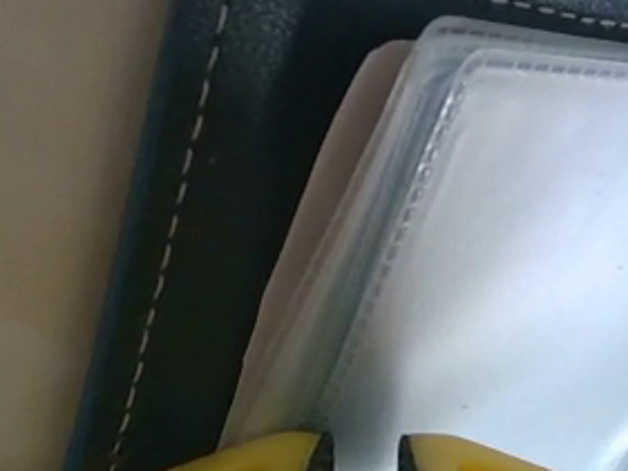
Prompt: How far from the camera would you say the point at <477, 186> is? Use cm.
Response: 8.4cm.

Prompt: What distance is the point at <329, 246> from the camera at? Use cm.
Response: 8.0cm.

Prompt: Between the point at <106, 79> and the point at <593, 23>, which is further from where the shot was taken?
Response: The point at <593, 23>.

